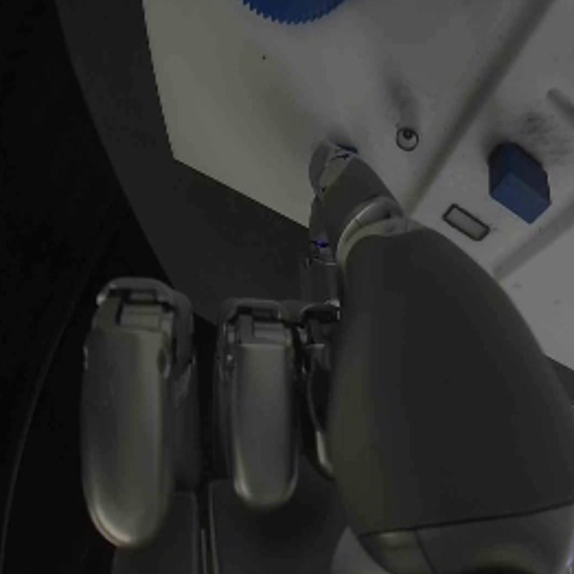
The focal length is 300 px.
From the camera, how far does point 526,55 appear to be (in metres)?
0.062

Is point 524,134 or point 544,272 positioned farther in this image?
point 544,272

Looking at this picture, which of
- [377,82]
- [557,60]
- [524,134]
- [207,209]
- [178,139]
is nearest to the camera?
[557,60]

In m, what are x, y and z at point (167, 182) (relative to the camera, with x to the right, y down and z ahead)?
(-0.114, -0.075, 0.263)

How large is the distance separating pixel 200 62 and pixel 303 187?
3.34 inches

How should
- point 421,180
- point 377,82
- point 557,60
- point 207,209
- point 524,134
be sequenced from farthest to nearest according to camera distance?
point 207,209 > point 421,180 > point 377,82 > point 524,134 > point 557,60

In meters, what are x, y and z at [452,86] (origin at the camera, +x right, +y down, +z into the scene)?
(0.060, -0.062, 0.089)

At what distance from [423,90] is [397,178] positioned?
0.043 meters

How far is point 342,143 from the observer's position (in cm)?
13.8

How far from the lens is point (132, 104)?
198 millimetres

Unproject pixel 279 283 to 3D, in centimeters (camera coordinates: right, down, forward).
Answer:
(-0.8, -0.3, 31.5)

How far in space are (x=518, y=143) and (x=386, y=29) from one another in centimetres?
6.3

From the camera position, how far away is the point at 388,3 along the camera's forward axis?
80 millimetres

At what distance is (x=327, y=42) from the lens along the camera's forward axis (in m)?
0.103

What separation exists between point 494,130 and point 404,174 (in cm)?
4.9

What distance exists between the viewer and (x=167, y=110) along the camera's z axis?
0.604 ft

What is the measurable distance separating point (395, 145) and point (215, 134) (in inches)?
4.48

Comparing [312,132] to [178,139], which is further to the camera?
[178,139]

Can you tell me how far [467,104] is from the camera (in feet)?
0.294

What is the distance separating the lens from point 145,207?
32.9cm

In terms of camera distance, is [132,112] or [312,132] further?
[132,112]

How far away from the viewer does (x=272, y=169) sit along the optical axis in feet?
0.590
